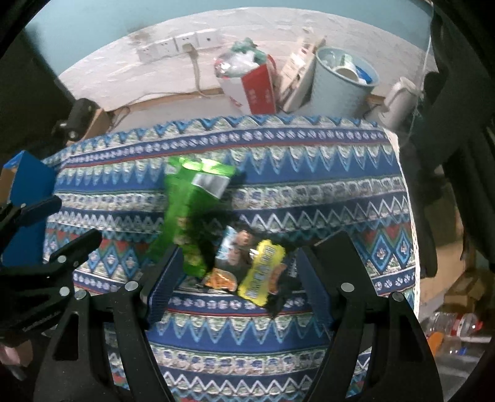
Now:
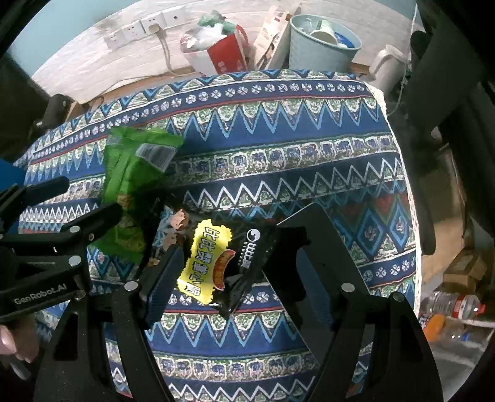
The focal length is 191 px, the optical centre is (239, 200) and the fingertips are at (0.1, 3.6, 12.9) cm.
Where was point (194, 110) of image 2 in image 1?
[250, 147]
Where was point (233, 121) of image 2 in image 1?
[282, 161]
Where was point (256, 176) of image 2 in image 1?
[299, 207]
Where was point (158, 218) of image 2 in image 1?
[219, 236]
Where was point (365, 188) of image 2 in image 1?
[379, 219]
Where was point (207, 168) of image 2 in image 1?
[260, 198]
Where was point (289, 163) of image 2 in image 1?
[324, 198]
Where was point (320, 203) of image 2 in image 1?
[346, 229]
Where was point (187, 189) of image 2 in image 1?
[242, 213]
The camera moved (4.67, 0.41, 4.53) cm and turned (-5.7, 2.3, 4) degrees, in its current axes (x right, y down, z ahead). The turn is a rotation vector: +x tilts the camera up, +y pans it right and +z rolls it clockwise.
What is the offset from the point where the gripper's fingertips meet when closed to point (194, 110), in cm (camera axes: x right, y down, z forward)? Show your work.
In image 1: (250, 147)
Lens distortion: too large to triangulate
Depth ≈ 18.3 cm
Right of the camera ≈ -4.8 cm
Down from the camera ≈ -9.5 cm
Offset = (right, down, depth) − fingertips = (-4.8, -9.5, 18.3) − (0.1, 3.6, 12.9) = (-4.9, -13.1, 5.4) cm
Would closing now pinch that exact spot? no
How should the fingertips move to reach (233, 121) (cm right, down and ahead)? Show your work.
In image 1: (282, 161)
Lens distortion: small
Without the rotation = (282, 161) rotated by (5.7, -2.3, -4) degrees = (272, 138)
Shift in x = 272 − 233 = 39 px
Pixels from centre = 272 − 239 = 33 px
Depth = (focal length × move right − pixels from centre × move ahead) ÷ shift = (191 × 4.67 − 33 × 4.53) ÷ 39 = (891.97 − 149.49) ÷ 39 = 742.48 ÷ 39 = 19.0 cm
Right of the camera ≈ -0.6 cm
Down from the camera ≈ -8.3 cm
Offset = (right, down, depth) − fingertips = (-0.6, -8.3, 19.0) − (0.1, 3.6, 12.9) = (-0.7, -11.9, 6.1) cm
Would closing now pinch that exact spot? no
